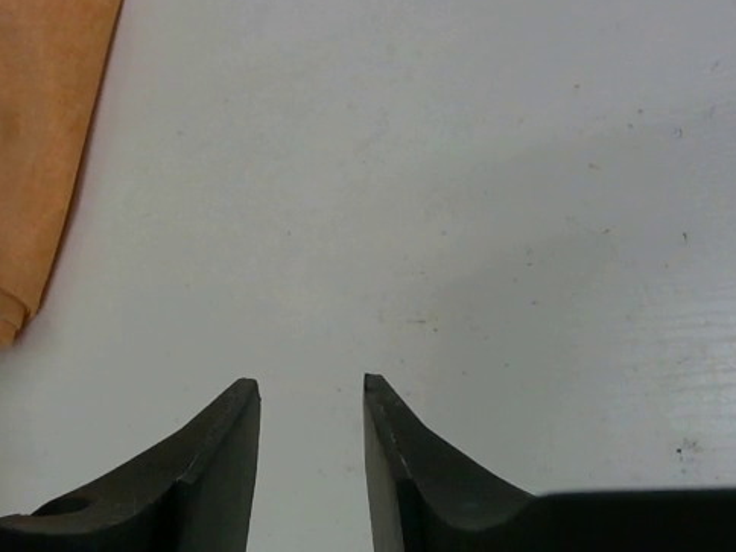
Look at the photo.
How much greater is the camera distance to point <29, 164> than to point <421, 171> (meters)?
Answer: The range offset of point <29, 164> beyond point <421, 171> is 0.181 m.
Camera distance of point <283, 356> (meters)?
Answer: The depth of point <283, 356> is 0.308 m.
Seen from the camera, which is farther off, point <581, 415> or point <266, 545>?
Answer: Between point <266, 545> and point <581, 415>, the one that lies farther from the camera is point <266, 545>.
Give me the depth of point <522, 247>. Answer in meters.
Answer: Measured from the camera, point <522, 247> is 0.255 m away.
Depth of point <282, 418> from the viewer (meters)?
Answer: Looking through the camera, point <282, 418> is about 0.296 m away.
How much distance lies between point <282, 418> and point <522, 247>, point to point (meters)?
Answer: A string stretched from point <282, 418> to point <522, 247> would measure 0.142 m.
